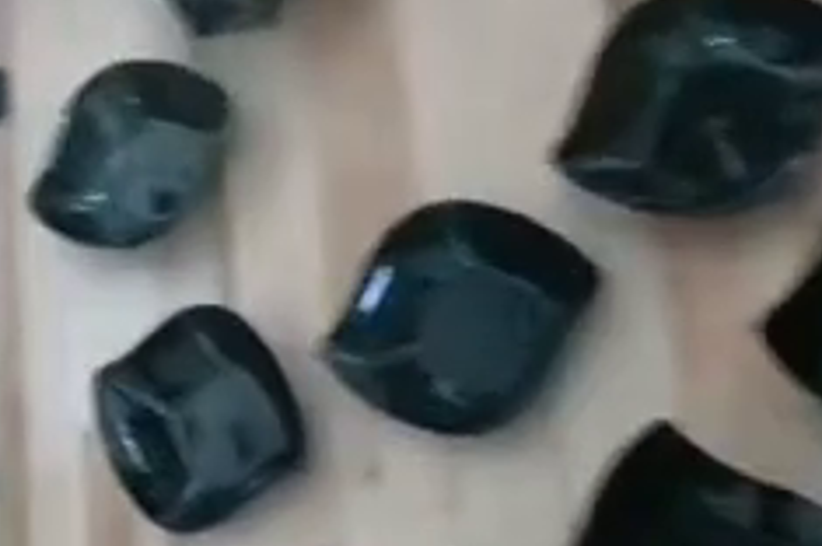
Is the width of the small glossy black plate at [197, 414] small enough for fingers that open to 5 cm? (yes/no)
no
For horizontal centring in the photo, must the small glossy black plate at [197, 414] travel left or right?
right
